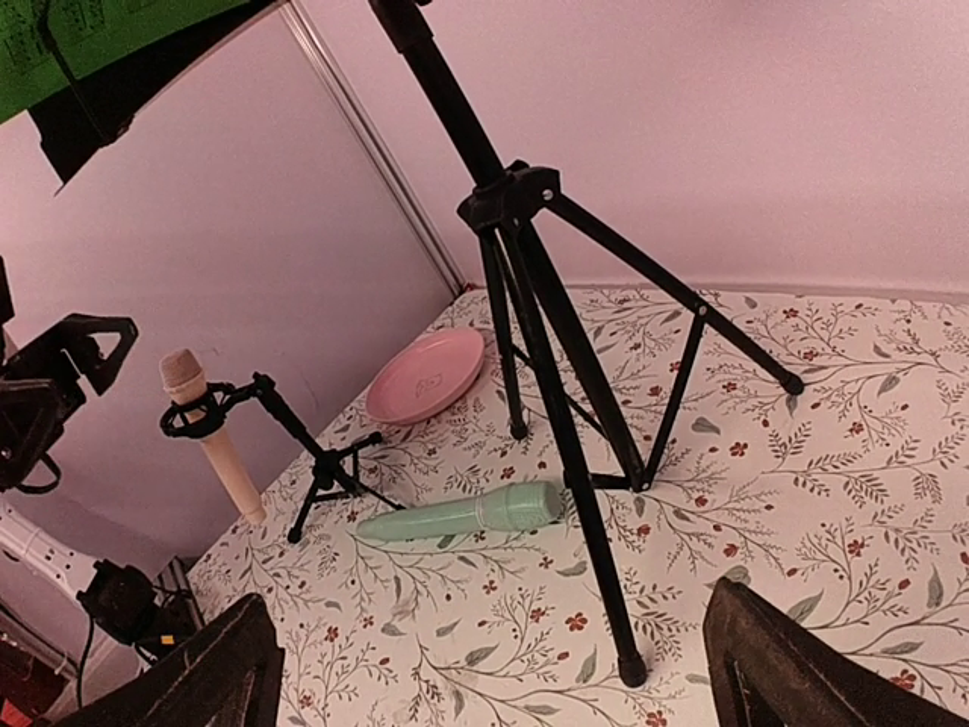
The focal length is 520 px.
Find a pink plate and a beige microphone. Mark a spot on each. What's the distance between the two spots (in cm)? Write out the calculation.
Pink plate: at (427, 374), depth ≈ 76.8 cm
Beige microphone: at (212, 439), depth ≈ 51.7 cm
Difference across the image ≈ 22.8 cm
Depth difference = 76.8 − 51.7 = 25.1 cm
Straight-line distance = √(difference across the image² + depth difference²) = √(22.8² + 25.1²) = 33.9 cm
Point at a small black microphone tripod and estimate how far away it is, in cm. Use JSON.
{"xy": [321, 467], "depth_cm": 57.2}
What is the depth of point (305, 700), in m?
0.395
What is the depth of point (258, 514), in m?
0.572
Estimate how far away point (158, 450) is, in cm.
68.9
